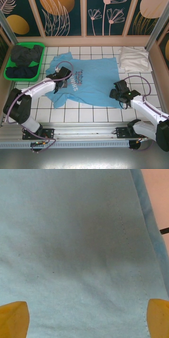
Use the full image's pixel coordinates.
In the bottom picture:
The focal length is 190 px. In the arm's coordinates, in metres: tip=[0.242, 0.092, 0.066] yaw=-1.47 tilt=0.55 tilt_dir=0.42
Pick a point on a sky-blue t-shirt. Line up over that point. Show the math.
Sky-blue t-shirt: pixel (26, 196)
Going straight down, the gripper lands at: (100, 288)
Error right in the picture ≈ -0.062 m
Error up in the picture ≈ 0.079 m
Picture right, in the arm's axes = (cos(yaw), sin(yaw)) = (cos(-1.47), sin(-1.47)) = (0.101, -0.995)
Picture up, in the arm's axes = (-sin(yaw), cos(yaw)) = (0.995, 0.101)
Move = error right * picture right + error up * picture up = -0.062 * (0.101, -0.995) + 0.079 * (0.995, 0.101) = (0.072, 0.070) m
Goal = tip + move = (0.242, 0.092) + (0.072, 0.070) = (0.314, 0.162) m
Length of the move = sqrt(0.072^2 + 0.070^2) = 0.100 m
Lined up before moving (within 0.02 m)? 0.100 >= 0.02, so no
